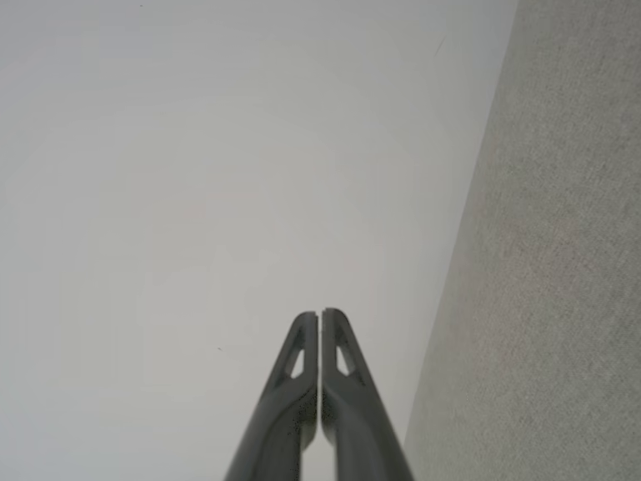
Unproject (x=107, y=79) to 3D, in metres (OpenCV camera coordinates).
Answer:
(-0.247, -0.186, 0.472)

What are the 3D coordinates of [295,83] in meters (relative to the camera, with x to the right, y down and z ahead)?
(-0.029, -0.185, 0.489)

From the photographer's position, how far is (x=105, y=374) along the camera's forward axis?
0.613m

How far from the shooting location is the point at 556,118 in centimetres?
24.6

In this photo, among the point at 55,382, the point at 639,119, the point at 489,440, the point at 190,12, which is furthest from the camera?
the point at 55,382

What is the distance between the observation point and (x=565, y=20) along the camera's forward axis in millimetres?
243

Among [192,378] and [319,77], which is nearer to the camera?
[319,77]

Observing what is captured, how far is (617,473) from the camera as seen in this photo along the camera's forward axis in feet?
0.593

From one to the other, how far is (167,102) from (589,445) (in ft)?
1.641

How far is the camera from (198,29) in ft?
1.516

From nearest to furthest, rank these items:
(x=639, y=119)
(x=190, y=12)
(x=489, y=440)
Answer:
1. (x=639, y=119)
2. (x=489, y=440)
3. (x=190, y=12)

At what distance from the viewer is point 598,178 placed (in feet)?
0.666

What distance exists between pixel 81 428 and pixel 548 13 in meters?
0.789

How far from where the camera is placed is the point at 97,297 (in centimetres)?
56.8

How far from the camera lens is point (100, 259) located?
549 millimetres

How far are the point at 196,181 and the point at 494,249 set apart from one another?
365mm

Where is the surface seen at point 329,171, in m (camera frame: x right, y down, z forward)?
(0.012, -0.088, 0.528)

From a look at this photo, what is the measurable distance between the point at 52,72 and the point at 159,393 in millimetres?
468

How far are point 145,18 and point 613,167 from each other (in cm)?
47.2

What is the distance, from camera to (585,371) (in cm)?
20.4

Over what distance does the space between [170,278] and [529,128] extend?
18.53 inches

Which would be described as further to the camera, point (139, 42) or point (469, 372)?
point (139, 42)

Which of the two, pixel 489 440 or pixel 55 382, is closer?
pixel 489 440
